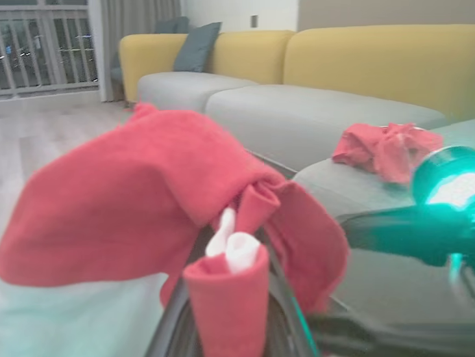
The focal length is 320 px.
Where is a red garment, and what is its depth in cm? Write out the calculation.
Position in the image: (389, 148)
Endpoints: (377, 175), (397, 124)
Apparent size = sqrt((397 - 377)**2 + (175 - 124)**2) = 55 px
True size ~ 11.2 cm
Depth = focal length * true size / apparent size = 320 * 11.2 / 55 = 65.2 cm
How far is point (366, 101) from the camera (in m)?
1.390
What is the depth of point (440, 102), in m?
1.396
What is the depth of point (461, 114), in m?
1.363
